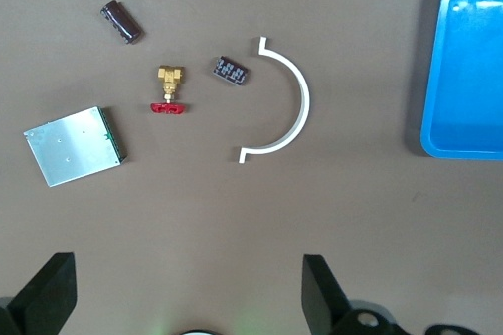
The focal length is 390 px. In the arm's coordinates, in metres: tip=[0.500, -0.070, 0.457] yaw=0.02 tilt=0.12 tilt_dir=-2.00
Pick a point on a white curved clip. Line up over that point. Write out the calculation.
White curved clip: at (259, 150)
Going straight down, the gripper lands at: (221, 111)
Offset right in the picture ~ 0.060 m
Offset up in the picture ~ -0.058 m
Picture right, in the arm's axes = (cos(yaw), sin(yaw)) = (cos(0.02), sin(0.02)) = (1.000, 0.020)
Picture up, in the arm's axes = (-sin(yaw), cos(yaw)) = (-0.020, 1.000)
Move = offset right * picture right + offset up * picture up = 0.060 * (1.000, 0.020) + (-0.058) * (-0.020, 1.000) = (0.061, -0.057) m
Goal = tip + move = (0.500, -0.070) + (0.061, -0.057) = (0.561, -0.127) m
Length of the move = sqrt(0.061**2 + (-0.057)**2) = 0.083 m
Lined up already (within 0.02 m)? 0.083 >= 0.02, so no
